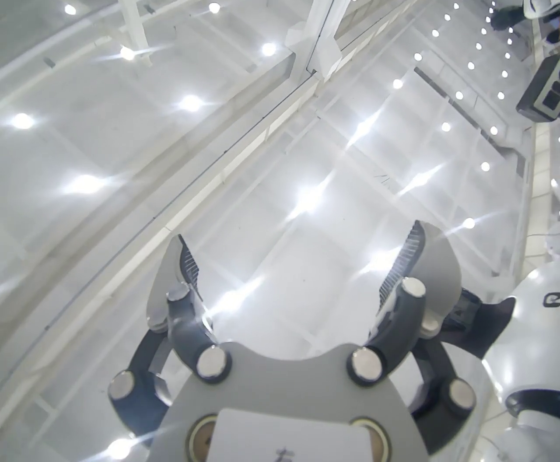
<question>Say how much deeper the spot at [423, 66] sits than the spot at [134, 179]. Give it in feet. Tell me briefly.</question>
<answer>Looks like 5.7 ft.</answer>
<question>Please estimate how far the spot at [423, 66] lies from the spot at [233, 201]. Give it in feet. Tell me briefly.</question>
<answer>It comes to 19.2 ft.</answer>
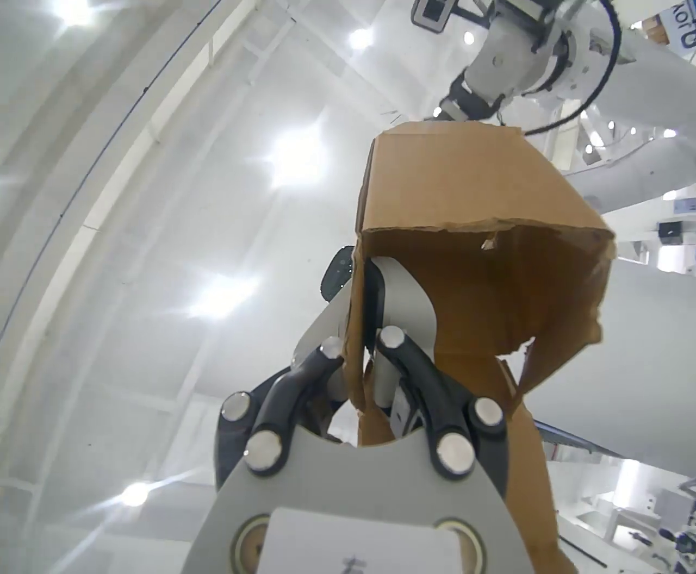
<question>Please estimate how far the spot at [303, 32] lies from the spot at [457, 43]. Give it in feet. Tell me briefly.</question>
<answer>It comes to 8.2 ft.</answer>
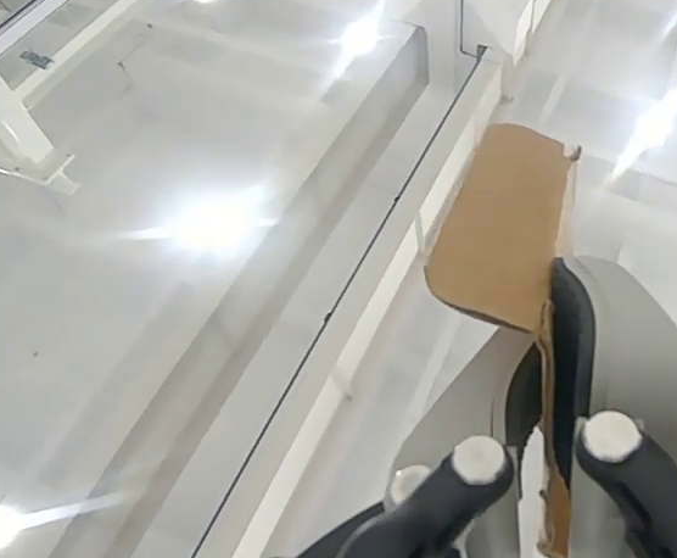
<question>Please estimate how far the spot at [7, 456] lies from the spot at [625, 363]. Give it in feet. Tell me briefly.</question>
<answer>It comes to 15.2 ft.</answer>
